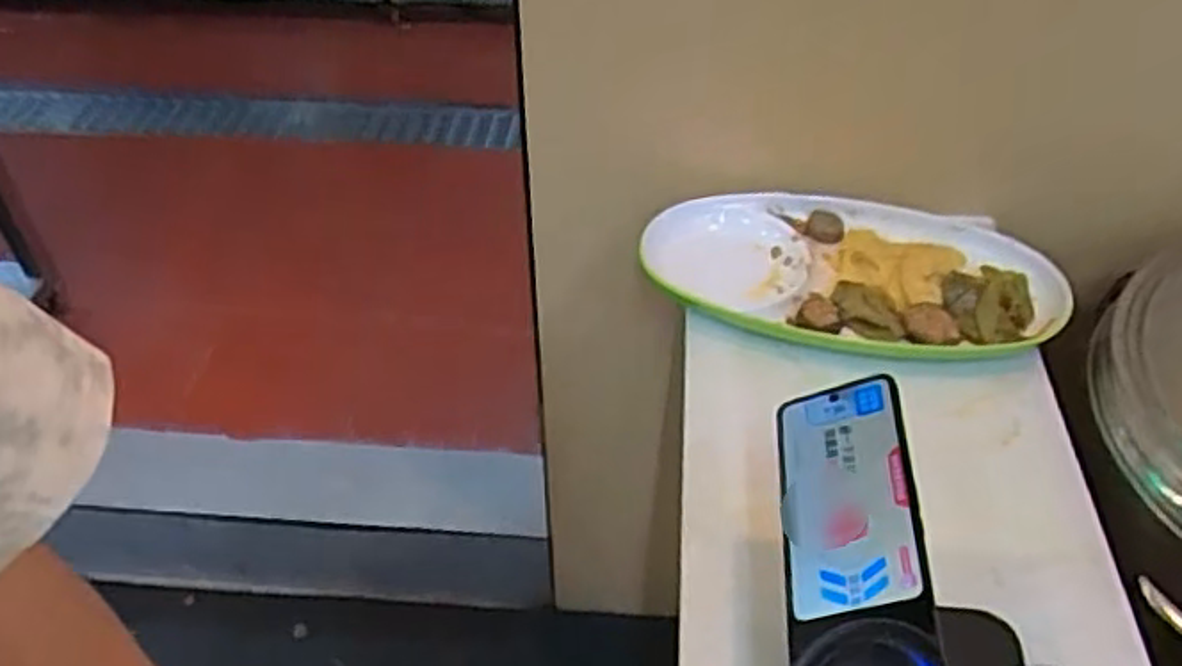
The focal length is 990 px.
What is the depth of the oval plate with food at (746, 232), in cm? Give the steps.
Edge pixels: (639, 246), (1074, 307)
Actual span ~ 38.1 cm
Span in pixels = sqrt((1074 - 639)**2 + (307 - 246)**2) = 439 px
Depth = focal length * actual span / span in pixels = 990 * 38.1 / 439 = 85.9 cm
